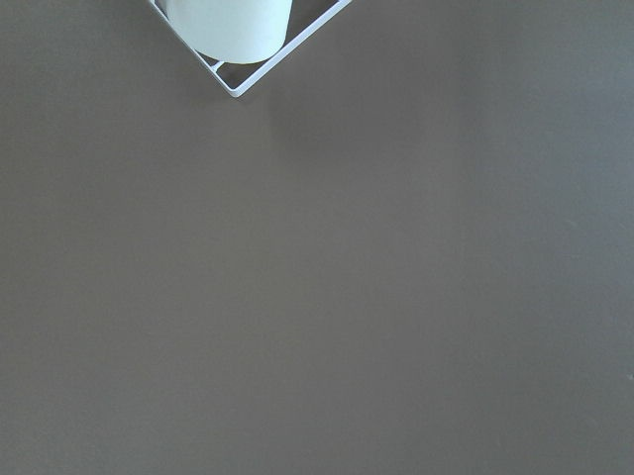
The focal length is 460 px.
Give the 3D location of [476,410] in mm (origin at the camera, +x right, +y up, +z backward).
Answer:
(129, -138, -372)

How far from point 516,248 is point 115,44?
0.370 m

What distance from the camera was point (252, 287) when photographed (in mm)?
371

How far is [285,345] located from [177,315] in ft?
0.294

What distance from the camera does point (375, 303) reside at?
0.374 meters

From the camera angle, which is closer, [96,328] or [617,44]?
[96,328]

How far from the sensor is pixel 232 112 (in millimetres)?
377

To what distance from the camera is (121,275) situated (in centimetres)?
36.9

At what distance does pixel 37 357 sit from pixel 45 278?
63 mm

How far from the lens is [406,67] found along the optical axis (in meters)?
0.384

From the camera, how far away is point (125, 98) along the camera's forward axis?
375mm

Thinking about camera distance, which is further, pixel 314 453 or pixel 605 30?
pixel 605 30

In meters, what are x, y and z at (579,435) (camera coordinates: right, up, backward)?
(0.213, -0.160, -0.373)

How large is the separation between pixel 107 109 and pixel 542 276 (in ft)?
1.251

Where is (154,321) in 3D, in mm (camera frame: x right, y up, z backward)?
(-130, -65, -368)

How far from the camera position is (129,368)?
365 mm

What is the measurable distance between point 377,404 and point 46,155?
1.097 feet

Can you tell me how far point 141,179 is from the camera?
0.373m

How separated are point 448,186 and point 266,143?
153 millimetres

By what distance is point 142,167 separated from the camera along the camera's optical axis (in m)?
0.373
